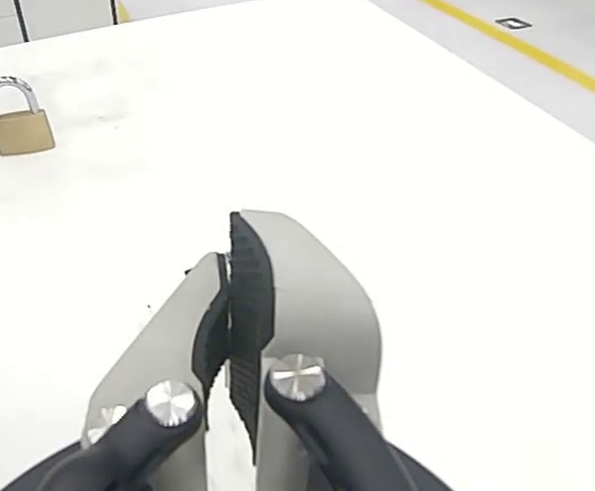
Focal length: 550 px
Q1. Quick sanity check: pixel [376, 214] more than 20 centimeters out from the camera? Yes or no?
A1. Yes

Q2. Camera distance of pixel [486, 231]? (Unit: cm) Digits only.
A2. 37.0

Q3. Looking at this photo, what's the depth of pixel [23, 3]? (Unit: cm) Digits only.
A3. 199.6

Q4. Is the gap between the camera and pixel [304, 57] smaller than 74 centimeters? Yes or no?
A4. Yes

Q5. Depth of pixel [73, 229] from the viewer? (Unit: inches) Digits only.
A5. 13.8

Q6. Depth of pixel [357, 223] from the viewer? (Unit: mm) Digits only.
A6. 369

